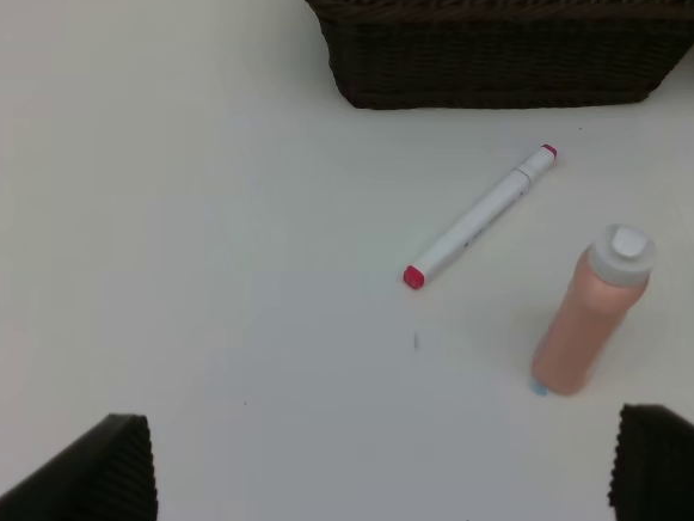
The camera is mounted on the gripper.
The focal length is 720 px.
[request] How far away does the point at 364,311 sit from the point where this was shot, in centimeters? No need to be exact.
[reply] 43 centimeters
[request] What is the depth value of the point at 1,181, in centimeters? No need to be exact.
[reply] 45 centimeters
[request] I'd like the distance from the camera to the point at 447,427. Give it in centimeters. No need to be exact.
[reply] 41 centimeters
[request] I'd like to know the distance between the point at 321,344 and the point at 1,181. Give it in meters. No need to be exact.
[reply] 0.22 meters
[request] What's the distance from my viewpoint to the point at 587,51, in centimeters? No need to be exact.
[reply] 47 centimeters
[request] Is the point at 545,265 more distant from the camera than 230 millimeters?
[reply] yes
